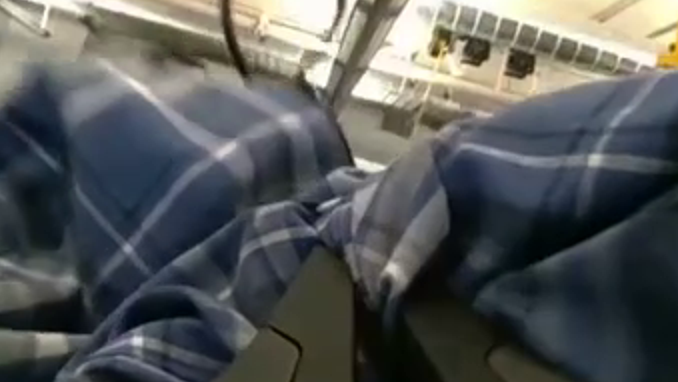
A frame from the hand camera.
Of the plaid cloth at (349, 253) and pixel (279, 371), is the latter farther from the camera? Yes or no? no
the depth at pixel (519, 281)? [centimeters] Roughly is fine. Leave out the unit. 9
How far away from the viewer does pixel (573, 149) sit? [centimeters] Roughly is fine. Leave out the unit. 9
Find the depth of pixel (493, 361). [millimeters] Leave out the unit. 70
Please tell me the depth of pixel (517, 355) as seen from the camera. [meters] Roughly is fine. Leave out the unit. 0.07
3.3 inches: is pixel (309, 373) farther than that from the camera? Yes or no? no
